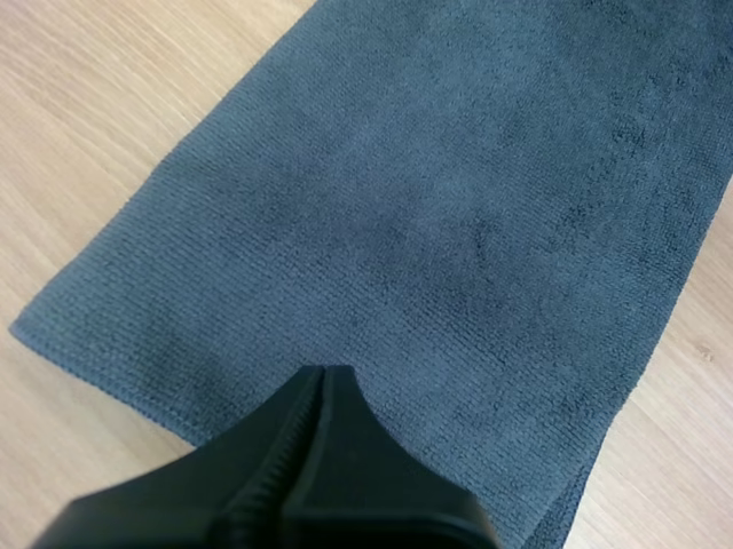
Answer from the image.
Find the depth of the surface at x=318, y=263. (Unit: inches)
Depth: 6.5 inches.
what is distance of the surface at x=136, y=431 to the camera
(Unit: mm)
I'd estimate 153 millimetres.
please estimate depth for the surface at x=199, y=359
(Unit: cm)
About 15.1 centimetres from the camera.
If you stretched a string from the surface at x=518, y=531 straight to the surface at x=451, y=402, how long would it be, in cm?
About 5.0 centimetres.
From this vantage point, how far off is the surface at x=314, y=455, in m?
Around 0.073 metres.
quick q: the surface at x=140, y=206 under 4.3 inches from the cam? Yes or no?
No
